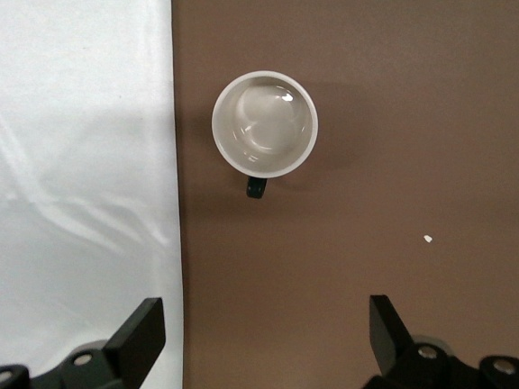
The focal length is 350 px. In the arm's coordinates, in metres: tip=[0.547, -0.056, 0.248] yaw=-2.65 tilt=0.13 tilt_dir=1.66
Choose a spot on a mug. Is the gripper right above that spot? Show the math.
Mug: at (265, 119)
Spot straight below the gripper: (289, 174)
Offset right in the image ≈ -0.026 m
Offset up in the image ≈ 0.065 m
Image right, in the arm's axes = (cos(yaw), sin(yaw)) = (cos(-2.65), sin(-2.65)) = (-0.882, -0.472)
Image up, in the arm's axes = (-sin(yaw), cos(yaw)) = (0.472, -0.882)
Move = offset right * image right + offset up * image up = -0.026 * (-0.882, -0.472) + 0.065 * (0.472, -0.882) = (0.054, -0.045) m
Goal = tip + move = (0.547, -0.056) + (0.054, -0.045) = (0.601, -0.101) m
Length of the move = sqrt(0.054^2 + (-0.045)^2) = 0.070 m
Lined up (within 0.02 m)? 0.070 >= 0.02, so no
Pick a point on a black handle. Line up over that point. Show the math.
Black handle: at (257, 184)
Spot straight below the gripper: (289, 174)
Offset right in the image ≈ -0.030 m
Offset up in the image ≈ 0.005 m (measured parallel to the ground, though from here the point appears below the landing spot)
Image right, in the arm's axes = (cos(yaw), sin(yaw)) = (cos(-2.65), sin(-2.65)) = (-0.882, -0.472)
Image up, in the arm's axes = (-sin(yaw), cos(yaw)) = (0.472, -0.882)
Move = offset right * image right + offset up * image up = -0.030 * (-0.882, -0.472) + 0.005 * (0.472, -0.882) = (0.029, 0.010) m
Goal = tip + move = (0.547, -0.056) + (0.029, 0.010) = (0.576, -0.046) m
Length of the move = sqrt(0.029^2 + 0.010^2) = 0.031 m
Lined up to begin with (within 0.02 m)? 0.031 >= 0.02, so no
